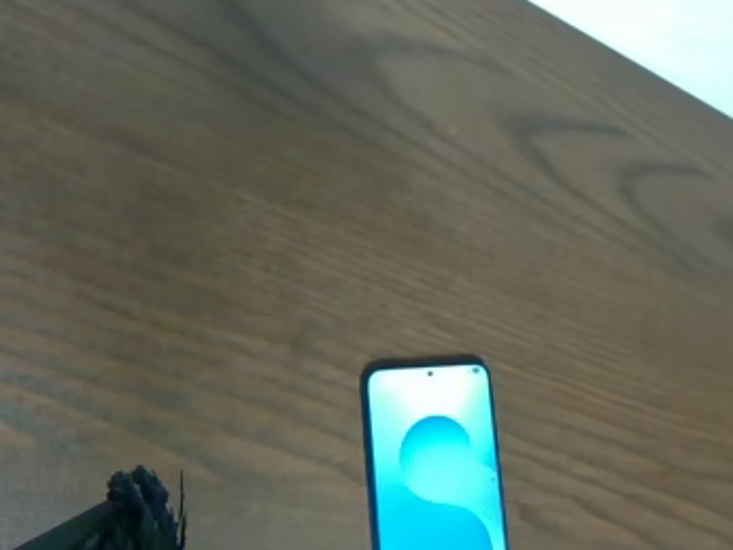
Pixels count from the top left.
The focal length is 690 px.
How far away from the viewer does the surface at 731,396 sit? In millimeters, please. 467mm.
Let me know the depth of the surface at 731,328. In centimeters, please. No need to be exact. 48cm.
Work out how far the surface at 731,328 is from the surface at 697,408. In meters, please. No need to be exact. 0.08m.
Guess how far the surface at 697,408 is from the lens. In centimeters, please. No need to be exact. 45cm.
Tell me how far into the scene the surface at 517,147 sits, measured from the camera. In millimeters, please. 448mm.
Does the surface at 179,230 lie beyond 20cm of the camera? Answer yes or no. Yes.
